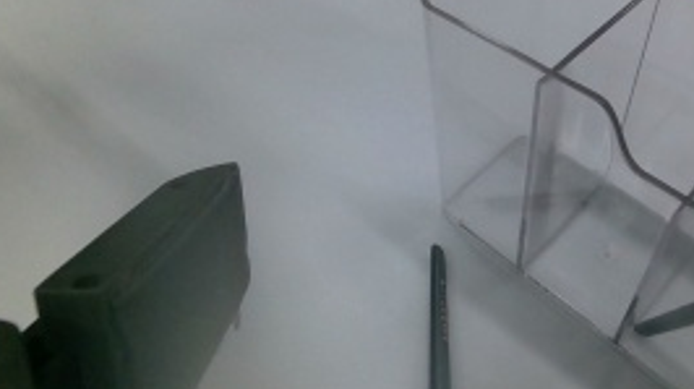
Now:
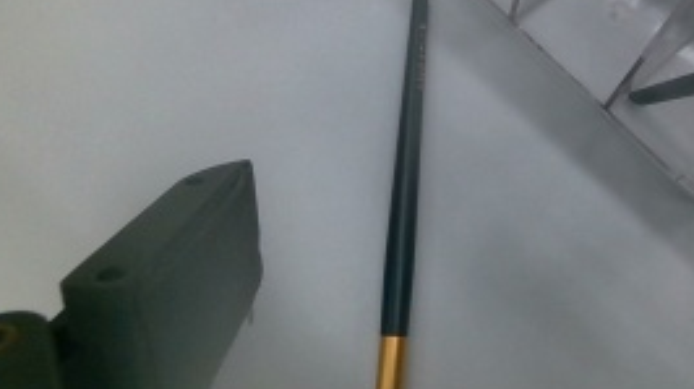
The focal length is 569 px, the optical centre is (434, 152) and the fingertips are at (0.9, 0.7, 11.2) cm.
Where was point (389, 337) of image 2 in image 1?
out of view
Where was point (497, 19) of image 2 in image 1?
[506, 269]
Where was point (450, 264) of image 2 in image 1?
out of view
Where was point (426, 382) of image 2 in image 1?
out of view
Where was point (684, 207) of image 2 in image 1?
out of view
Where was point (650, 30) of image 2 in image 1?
[641, 266]
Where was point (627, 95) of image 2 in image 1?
[632, 327]
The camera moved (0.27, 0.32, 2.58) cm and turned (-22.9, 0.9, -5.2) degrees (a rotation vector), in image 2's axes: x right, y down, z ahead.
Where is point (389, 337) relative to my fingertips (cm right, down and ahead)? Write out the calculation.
Match in image 1: out of view, so can't triangulate
Depth: about 14.9 cm
Right of the camera = (x - centre x) * depth / focal length = (389 - 434) * 14.9 / 569 = -1.2 cm
Down from the camera = (y - centre y) * depth / focal length = (337 - 152) * 14.9 / 569 = 4.8 cm
Offset = (right, down, depth) - fingertips = (-1.2, 4.8, 14.9) - (0.9, 0.7, 11.2) = (-2.1, 4.1, 3.7) cm
Between the fingers? no
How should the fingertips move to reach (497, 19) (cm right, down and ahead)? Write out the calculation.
Match in image 1: (506, 269)
Lens distortion: small
With the camera's turn undone = (506, 269) rotated by (22.9, -0.9, 5.2) degrees = (496, 44)
Parallax in y = 44 - 19 = 25 px
Pixels from centre = 44 - 152 = -108 px
Depth = (focal length * move down - pixels from centre * move ahead) / parallax = (569 * 0.32 - (-108) * 2.58) / 25 = (182.08 - (-278.64)) / 25 = 460.72 / 25 = 18.4 cm
Right of the camera = (x - centre x) * depth / focal length = (497 - 434) * 18.4 / 569 = 2.0 cm
Down from the camera = (y - centre y) * depth / focal length = (19 - 152) * 18.4 / 569 = -4.3 cm
Offset = (right, down, depth) - fingertips = (2.0, -4.3, 18.4) - (0.9, 0.7, 11.2) = (1.1, -5.0, 7.2) cm
Between the fingers? no
